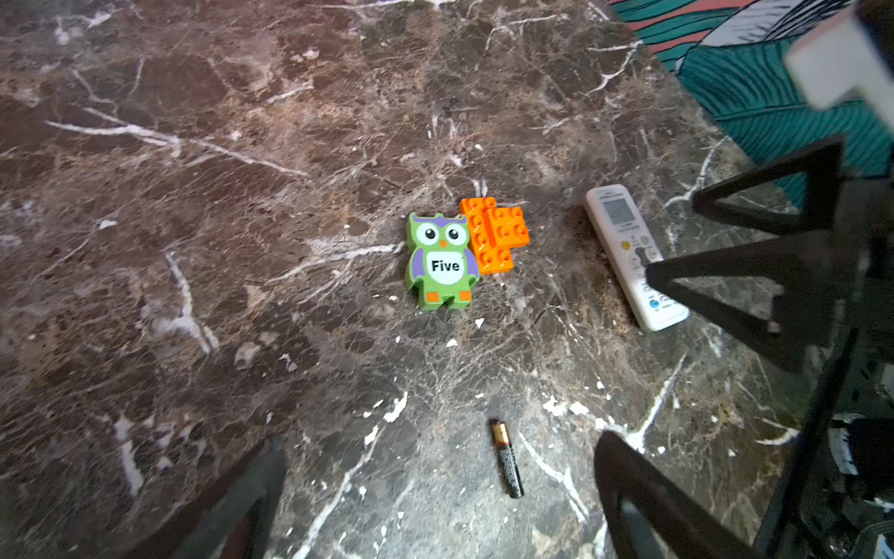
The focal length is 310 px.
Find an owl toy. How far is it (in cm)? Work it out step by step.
Location: (442, 269)
Edge pixels: (442, 304), (444, 216)
Size in the image = sqrt((444 - 442)**2 + (304 - 216)**2) = 88 px
Physical size ~ 6.6 cm
Distance from the camera = focal length * physical size / size in the image = 310 * 6.6 / 88 = 23.2 cm
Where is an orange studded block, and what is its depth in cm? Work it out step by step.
Location: (498, 231)
Edge pixels: (487, 198), (507, 270)
Size in the image = sqrt((507 - 487)**2 + (270 - 198)**2) = 75 px
Physical size ~ 6.3 cm
Distance from the camera = focal length * physical size / size in the image = 310 * 6.3 / 75 = 26.0 cm
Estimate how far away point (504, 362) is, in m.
0.243
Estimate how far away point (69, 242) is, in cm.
19.6
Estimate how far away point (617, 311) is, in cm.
28.7
